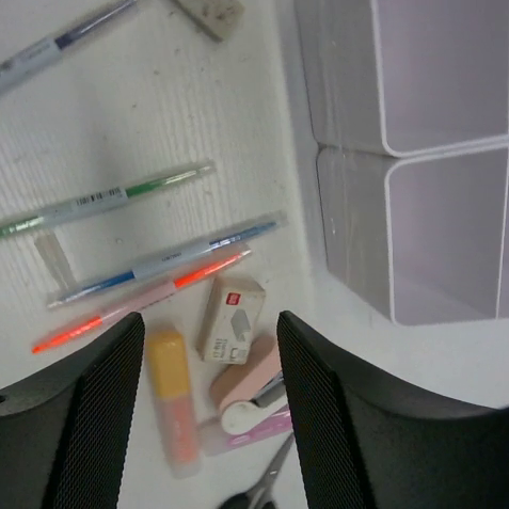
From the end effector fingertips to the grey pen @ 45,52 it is 153 mm.
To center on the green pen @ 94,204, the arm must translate left.
